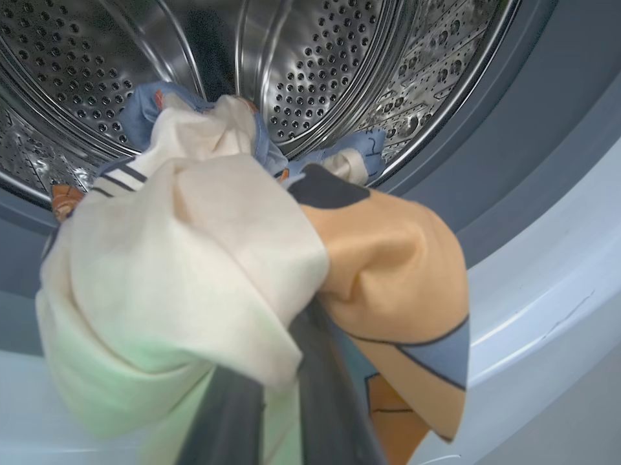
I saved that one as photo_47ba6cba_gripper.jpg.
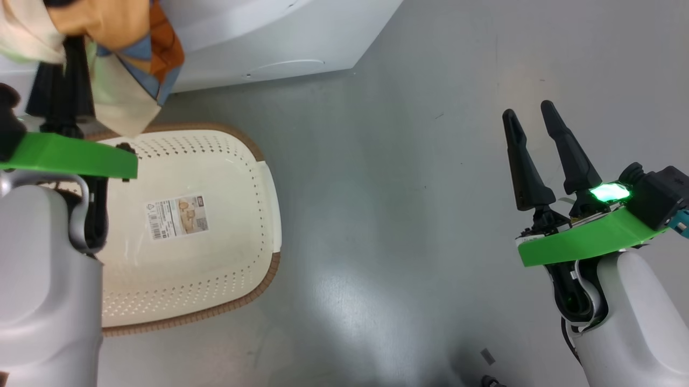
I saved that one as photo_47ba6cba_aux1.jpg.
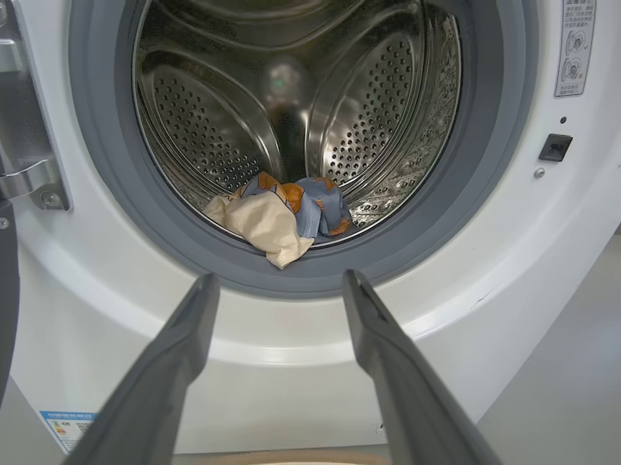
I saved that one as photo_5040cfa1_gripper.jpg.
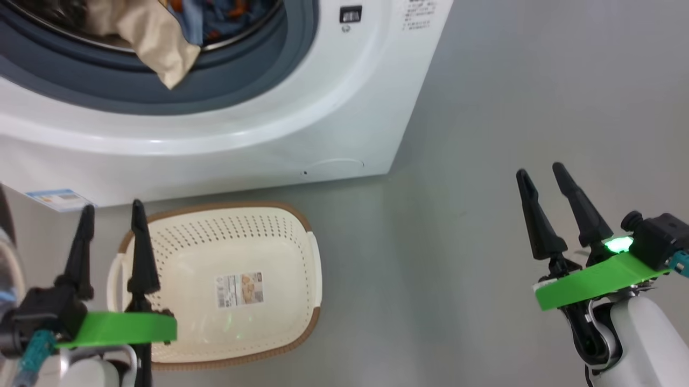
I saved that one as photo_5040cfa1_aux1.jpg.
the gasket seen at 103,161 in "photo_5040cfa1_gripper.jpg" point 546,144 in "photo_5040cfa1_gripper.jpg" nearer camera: the gasket seen at 103,161 in "photo_5040cfa1_gripper.jpg"
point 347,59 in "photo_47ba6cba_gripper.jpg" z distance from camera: 40.6 cm
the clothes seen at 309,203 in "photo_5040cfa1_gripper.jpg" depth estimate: 36.4 cm
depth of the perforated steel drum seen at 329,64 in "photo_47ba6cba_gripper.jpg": 40.1 cm
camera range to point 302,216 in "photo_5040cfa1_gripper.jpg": 36.2 cm
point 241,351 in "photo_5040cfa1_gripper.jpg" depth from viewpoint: 31.9 cm
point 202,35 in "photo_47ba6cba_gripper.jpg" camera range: 33.5 cm
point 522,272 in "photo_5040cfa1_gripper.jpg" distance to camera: 30.6 cm
